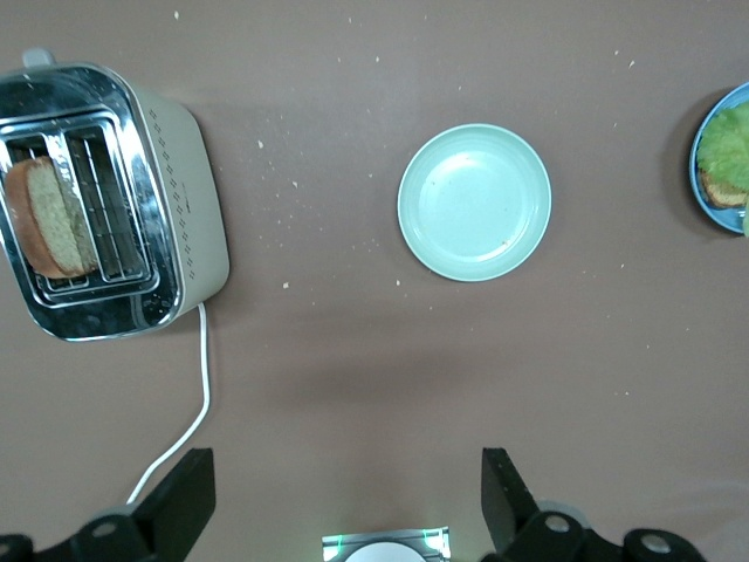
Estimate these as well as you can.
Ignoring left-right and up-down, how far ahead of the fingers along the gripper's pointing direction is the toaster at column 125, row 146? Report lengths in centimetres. 24.9
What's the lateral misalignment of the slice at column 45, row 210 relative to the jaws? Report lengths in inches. 10.6 to the left
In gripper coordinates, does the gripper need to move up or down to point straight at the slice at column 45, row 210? up
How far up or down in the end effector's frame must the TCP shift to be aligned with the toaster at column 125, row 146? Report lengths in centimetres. 16.4 up
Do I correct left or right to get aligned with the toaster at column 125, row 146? left
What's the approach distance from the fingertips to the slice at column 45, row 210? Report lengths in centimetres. 22.0
